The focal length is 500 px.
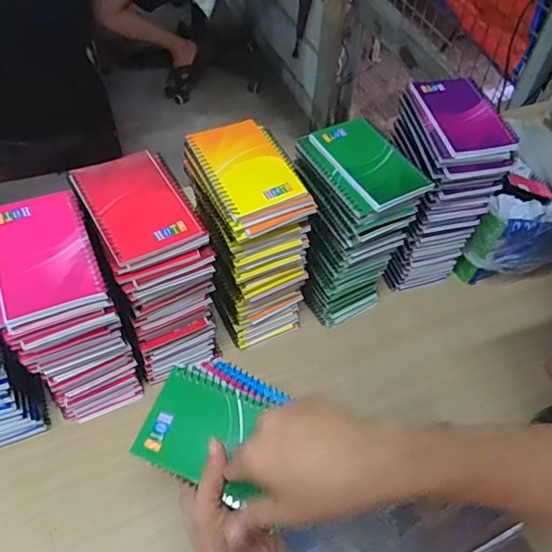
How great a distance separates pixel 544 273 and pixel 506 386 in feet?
0.809

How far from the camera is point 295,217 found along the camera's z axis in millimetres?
540

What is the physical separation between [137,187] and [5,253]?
0.133 metres

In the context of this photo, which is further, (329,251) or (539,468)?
(329,251)

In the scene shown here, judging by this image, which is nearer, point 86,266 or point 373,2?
point 86,266

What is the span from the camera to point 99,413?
0.635 metres

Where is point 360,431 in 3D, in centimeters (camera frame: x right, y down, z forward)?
(5.3, 9.8, 30.6)

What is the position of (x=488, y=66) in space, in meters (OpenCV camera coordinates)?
(0.616, -0.601, 1.464)

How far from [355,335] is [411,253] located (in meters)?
0.143

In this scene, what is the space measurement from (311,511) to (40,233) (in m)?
0.350

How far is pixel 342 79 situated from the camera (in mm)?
2405

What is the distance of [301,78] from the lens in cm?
275.8

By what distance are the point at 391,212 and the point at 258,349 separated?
0.271 metres

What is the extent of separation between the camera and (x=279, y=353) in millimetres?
701

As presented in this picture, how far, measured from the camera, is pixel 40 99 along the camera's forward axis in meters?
2.183

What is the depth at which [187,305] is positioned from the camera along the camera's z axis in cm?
56.9

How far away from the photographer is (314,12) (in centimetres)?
238.7

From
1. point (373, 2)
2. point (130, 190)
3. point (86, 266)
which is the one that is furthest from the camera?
point (373, 2)

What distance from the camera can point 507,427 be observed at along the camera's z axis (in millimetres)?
325

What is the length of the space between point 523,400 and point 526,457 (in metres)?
0.415

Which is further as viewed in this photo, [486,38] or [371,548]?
[486,38]

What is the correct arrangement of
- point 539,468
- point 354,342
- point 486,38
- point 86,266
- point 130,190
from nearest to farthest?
point 539,468
point 86,266
point 130,190
point 354,342
point 486,38

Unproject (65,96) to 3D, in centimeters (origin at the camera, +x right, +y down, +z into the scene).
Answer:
(-87.7, -74.3, 221.3)
